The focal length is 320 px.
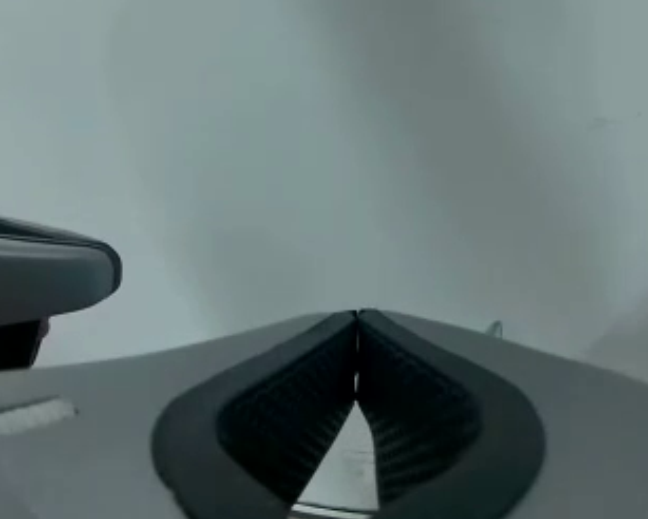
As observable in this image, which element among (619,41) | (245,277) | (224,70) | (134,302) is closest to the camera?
(619,41)

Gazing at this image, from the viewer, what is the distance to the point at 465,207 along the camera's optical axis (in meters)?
0.308

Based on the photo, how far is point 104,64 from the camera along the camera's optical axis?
0.346 m

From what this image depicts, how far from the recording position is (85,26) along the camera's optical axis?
0.325 meters

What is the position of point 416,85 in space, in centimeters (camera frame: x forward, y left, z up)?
(26.0, -8.7, 16.1)

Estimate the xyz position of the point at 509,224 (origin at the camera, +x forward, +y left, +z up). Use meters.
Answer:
(0.304, -0.194, 0.028)

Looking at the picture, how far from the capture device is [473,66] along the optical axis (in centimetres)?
23.6

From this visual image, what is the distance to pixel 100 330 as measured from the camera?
673mm

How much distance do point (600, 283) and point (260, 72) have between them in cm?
46.1

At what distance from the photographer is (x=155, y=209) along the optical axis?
1.450 ft

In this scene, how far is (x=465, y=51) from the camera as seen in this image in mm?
231

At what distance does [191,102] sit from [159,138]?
0.076 m

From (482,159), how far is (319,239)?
0.201 meters

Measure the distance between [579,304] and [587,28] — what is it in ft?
1.033

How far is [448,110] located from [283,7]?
19.9cm

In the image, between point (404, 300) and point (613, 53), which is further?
point (404, 300)

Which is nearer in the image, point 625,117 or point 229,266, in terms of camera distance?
point 625,117

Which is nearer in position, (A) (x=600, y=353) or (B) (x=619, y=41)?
(B) (x=619, y=41)

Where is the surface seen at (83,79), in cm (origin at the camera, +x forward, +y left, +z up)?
(36.8, 36.6, 23.4)

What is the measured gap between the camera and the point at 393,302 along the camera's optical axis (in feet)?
1.278

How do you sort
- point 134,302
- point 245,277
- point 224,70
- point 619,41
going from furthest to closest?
point 134,302 → point 245,277 → point 224,70 → point 619,41

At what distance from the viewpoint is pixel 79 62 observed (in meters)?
0.357

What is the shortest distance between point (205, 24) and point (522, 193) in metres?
0.393
